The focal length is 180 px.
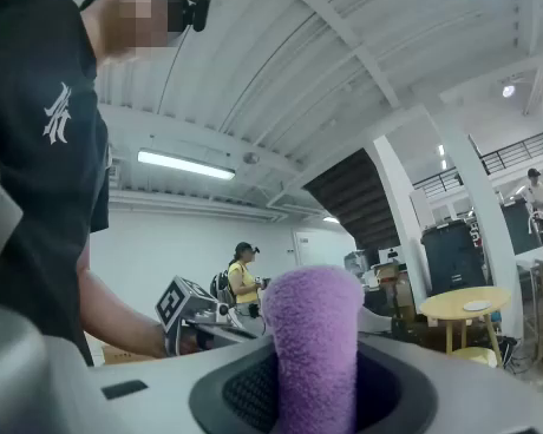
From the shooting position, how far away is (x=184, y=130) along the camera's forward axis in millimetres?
1927

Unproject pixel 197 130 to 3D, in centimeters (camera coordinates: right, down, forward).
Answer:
(-85.7, -98.9, 200.9)

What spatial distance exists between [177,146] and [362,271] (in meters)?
3.256

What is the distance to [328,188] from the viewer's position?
10.176ft

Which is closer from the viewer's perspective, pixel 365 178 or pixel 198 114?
pixel 198 114

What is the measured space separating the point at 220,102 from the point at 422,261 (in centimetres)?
290.9

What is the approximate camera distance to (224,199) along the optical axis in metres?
3.771

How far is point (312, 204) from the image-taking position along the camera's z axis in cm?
398.3

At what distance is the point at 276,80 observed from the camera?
160.1cm

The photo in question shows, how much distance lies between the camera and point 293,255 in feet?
13.735

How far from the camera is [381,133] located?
1922 millimetres

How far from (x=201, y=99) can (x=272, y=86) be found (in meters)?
0.708

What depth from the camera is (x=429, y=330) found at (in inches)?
41.24

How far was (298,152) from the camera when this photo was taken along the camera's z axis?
2628 millimetres

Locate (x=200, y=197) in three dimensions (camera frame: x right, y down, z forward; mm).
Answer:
(-1375, -388, 3515)

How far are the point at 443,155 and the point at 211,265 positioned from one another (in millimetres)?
7241

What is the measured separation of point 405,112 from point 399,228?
1.343 meters

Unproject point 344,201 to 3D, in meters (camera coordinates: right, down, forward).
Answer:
(1.313, -0.320, 3.136)

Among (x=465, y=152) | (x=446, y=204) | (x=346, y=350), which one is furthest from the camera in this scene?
(x=446, y=204)

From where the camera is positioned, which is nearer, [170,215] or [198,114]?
[198,114]

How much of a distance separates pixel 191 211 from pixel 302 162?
2.187 meters

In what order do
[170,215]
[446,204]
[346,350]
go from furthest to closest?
[446,204]
[170,215]
[346,350]
